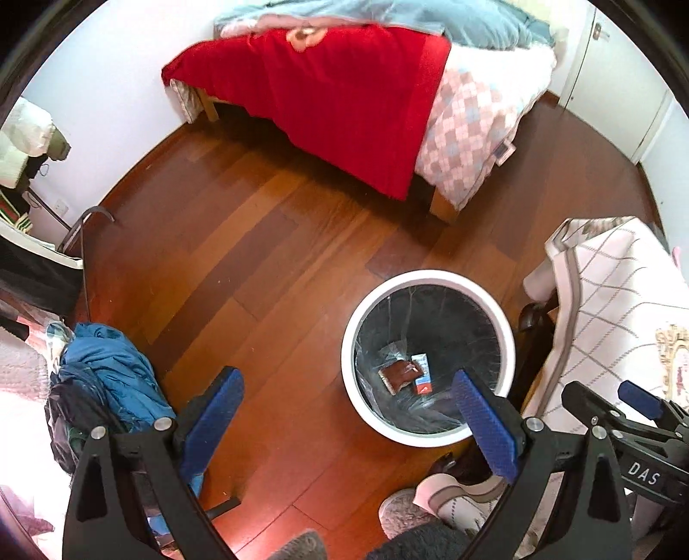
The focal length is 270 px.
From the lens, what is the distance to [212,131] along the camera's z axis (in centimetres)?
107.6

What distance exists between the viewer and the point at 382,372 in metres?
0.554

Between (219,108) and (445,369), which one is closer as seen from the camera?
(445,369)

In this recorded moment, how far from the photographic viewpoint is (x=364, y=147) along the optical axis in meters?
0.616

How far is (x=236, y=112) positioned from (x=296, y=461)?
1.611 meters

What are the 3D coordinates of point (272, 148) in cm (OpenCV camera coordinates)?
(-31.0, -59.8, 94.7)

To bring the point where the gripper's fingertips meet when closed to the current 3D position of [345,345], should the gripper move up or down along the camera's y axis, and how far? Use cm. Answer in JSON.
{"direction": "down", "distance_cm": 3.6}

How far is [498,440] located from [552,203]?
1132 mm

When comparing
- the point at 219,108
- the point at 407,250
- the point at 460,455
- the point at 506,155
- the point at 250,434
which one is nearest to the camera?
the point at 506,155

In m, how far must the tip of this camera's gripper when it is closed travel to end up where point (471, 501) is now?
0.286

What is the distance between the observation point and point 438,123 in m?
0.440

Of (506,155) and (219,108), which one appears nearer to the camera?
(506,155)

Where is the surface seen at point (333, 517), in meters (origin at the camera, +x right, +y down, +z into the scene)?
(-0.031, 0.531, 0.455)

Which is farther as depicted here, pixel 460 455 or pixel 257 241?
pixel 257 241

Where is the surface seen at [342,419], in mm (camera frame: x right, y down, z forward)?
(-10, 291, 554)

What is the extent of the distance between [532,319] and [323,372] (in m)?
0.555

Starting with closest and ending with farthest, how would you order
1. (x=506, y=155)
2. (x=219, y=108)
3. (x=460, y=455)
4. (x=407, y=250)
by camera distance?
(x=506, y=155), (x=460, y=455), (x=407, y=250), (x=219, y=108)

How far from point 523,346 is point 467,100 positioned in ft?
1.992

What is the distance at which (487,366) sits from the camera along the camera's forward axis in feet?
1.205

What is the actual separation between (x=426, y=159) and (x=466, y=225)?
0.302 meters

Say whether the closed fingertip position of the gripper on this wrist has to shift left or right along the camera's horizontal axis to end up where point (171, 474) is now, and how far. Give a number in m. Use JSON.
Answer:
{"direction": "left", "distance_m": 0.045}

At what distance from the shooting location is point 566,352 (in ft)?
0.996

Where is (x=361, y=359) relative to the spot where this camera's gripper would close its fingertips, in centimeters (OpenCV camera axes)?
(2.1, 6.3, 24.6)

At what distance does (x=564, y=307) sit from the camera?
0.358 meters

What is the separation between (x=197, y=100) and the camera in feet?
3.229

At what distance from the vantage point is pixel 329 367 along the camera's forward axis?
605mm

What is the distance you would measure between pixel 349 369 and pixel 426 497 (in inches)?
8.37
